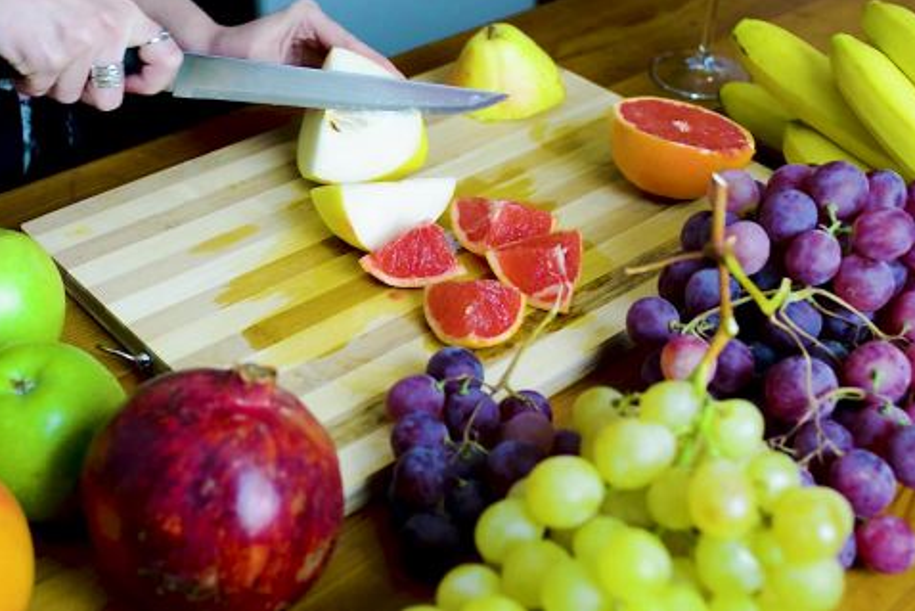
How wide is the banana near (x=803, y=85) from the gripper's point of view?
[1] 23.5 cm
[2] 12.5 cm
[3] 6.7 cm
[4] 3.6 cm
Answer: [4] 3.6 cm
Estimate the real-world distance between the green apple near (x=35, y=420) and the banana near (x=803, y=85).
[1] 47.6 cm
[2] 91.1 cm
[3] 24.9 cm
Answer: [1] 47.6 cm
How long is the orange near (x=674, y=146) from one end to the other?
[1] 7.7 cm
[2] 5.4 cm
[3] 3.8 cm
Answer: [1] 7.7 cm
